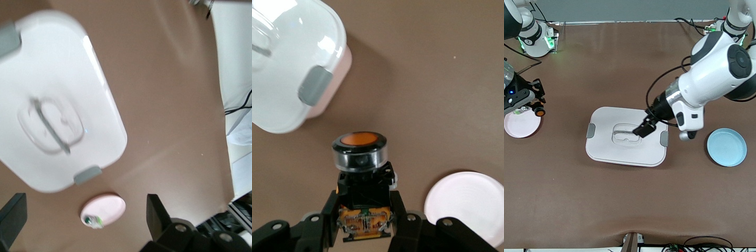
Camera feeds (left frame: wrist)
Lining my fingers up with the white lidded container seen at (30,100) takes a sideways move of ten centimetres to the left.
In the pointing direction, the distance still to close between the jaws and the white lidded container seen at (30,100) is seventeen centimetres.
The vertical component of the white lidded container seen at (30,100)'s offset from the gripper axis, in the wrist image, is nine centimetres up.
